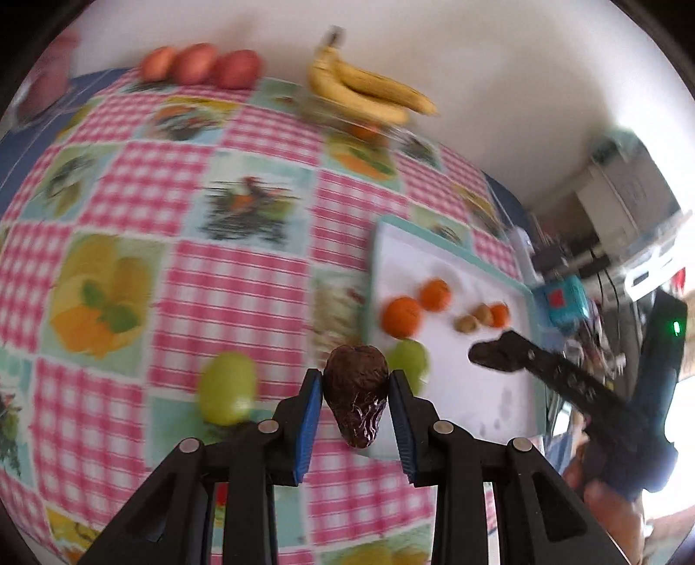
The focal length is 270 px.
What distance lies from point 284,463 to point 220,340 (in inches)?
5.77

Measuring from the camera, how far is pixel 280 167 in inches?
10.32

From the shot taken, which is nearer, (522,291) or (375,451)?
(375,451)

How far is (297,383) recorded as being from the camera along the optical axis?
0.20 metres

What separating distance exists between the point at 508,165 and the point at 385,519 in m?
0.73

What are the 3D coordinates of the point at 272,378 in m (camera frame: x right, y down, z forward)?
(-0.061, 0.056, 0.193)

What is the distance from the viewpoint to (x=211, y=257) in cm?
20.2

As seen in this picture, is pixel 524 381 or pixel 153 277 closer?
pixel 153 277

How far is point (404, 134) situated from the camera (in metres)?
0.32

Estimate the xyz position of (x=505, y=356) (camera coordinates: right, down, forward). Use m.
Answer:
(0.121, 0.040, 0.182)

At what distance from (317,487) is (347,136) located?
1.412 ft

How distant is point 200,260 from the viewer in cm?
19.6

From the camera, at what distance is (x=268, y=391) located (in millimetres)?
188

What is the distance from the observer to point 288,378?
0.651 ft

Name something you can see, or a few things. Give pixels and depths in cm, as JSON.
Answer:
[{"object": "dark wrinkled date", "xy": [356, 398], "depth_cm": 11.4}, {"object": "white tray", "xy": [456, 391], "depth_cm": 26.4}, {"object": "pink checked tablecloth", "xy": [217, 283], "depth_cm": 19.7}]

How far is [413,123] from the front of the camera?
0.45m

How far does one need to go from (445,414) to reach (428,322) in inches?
3.97
